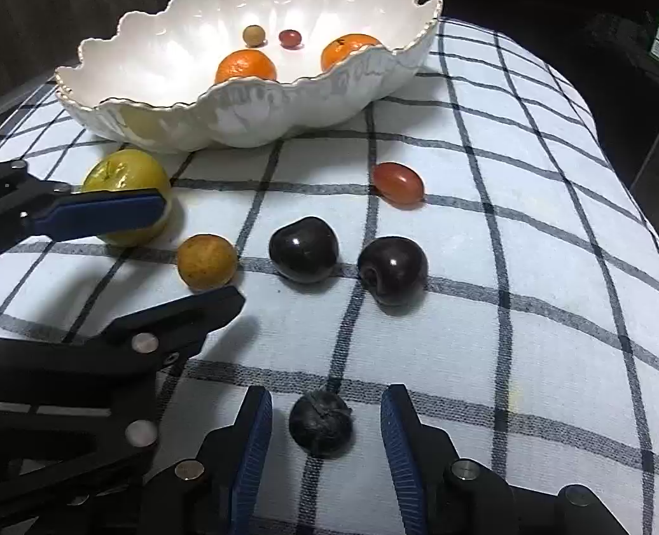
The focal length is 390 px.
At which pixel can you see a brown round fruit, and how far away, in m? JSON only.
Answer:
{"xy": [206, 261], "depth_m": 0.151}

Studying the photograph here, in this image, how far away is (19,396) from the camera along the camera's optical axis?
0.069m

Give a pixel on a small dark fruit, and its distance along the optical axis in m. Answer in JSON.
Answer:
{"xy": [320, 423], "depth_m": 0.117}

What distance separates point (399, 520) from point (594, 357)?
3.91 inches

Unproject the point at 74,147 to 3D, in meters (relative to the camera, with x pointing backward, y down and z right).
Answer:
(-0.253, -0.098, -0.202)

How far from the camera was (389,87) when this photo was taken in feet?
0.708

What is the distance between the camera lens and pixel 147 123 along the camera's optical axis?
170mm

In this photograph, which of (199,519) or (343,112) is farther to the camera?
(343,112)

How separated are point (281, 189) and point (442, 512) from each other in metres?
0.175

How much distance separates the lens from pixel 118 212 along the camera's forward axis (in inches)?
5.56

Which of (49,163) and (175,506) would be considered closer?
(175,506)

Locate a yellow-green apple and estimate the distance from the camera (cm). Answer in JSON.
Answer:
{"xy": [123, 175], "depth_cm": 15.9}

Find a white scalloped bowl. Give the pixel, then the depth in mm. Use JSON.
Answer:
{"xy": [115, 43], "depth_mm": 268}

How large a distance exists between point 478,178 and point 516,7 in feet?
1.601

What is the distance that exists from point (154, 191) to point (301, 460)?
12.3 centimetres

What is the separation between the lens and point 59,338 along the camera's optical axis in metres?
0.151

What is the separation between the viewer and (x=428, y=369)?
0.138m

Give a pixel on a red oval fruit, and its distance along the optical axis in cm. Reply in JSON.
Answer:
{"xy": [397, 183], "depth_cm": 18.5}

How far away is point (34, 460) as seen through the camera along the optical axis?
64 mm

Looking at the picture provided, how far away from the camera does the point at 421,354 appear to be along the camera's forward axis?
0.465ft

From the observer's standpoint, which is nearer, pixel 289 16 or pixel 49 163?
pixel 49 163

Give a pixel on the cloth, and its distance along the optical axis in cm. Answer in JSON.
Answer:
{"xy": [543, 298], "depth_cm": 15.1}

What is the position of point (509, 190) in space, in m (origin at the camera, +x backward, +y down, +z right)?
(-0.194, -0.043, 0.097)
